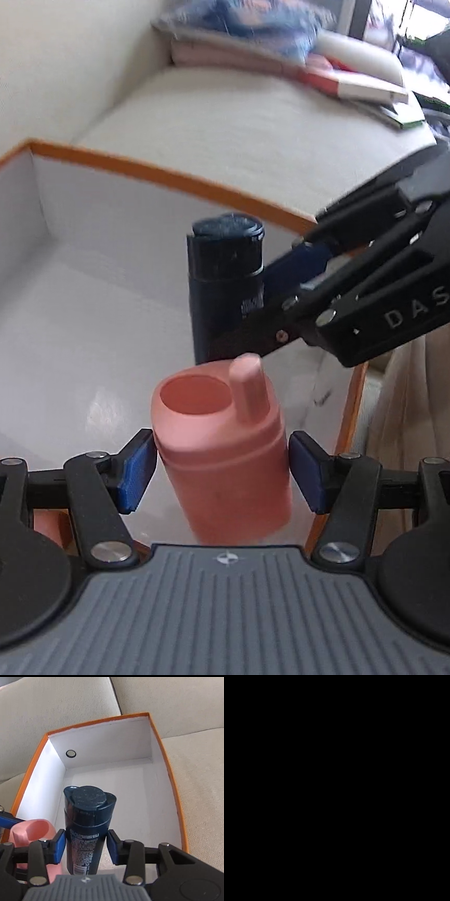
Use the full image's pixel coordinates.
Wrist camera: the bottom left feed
- For this image, determine the depth of the small round metal eyelet located at (70, 753). No need to be exact. Use a full sentence.
- In camera coordinates, the small round metal eyelet located at (70, 753) has a depth of 39 cm.
- Camera-wise, the point at (17, 804) or the dark blue bottle located at (87, 828), which is closer? Use a full sentence.
- Looking at the point at (17, 804) and the dark blue bottle located at (87, 828), what sits nearer the lens is the dark blue bottle located at (87, 828).
- Using depth, how far is the dark blue bottle located at (87, 828) from the beige sofa located at (215, 787)? No need to be exact. Use a full sentence.
- In the real scene, the dark blue bottle located at (87, 828) and the beige sofa located at (215, 787) are separated by 30 cm, point to point.
- How far does the point at (87, 870) lie from the point of view of this shot? No need to be exact. Use a full sentence.
- Looking through the camera, the point at (87, 870) is about 13 cm away.
- Give the depth of the beige sofa located at (215, 787) relative to the camera. No need to be exact. Use a full sentence.
- The beige sofa located at (215, 787) appears at a camera distance of 29 cm.
